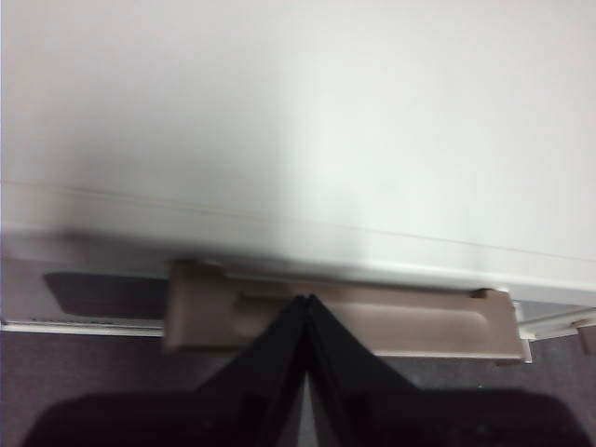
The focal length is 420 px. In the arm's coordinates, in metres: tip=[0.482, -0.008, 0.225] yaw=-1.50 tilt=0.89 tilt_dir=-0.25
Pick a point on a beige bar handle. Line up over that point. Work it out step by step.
Beige bar handle: pixel (372, 321)
Going straight down, the gripper lands at: (301, 329)
Offset right in the picture ≈ 0.029 m
Offset up in the picture ≈ 0.007 m
Picture right, in the arm's axes = (cos(yaw), sin(yaw)) = (cos(-1.50), sin(-1.50)) = (0.071, -0.997)
Picture up, in the arm's axes = (-sin(yaw), cos(yaw)) = (0.997, 0.071)
Move = offset right · picture right + offset up · picture up = 0.029 · (0.071, -0.997) + 0.007 · (0.997, 0.071) = (0.009, -0.028) m
New position = tip + move = (0.482, -0.008) + (0.009, -0.028) = (0.491, -0.036) m
Length of the move = √(0.009² + (-0.028)²) = 0.029 m
Lined up already (within 0.02 m)? 0.029 ≥ 0.02, so no
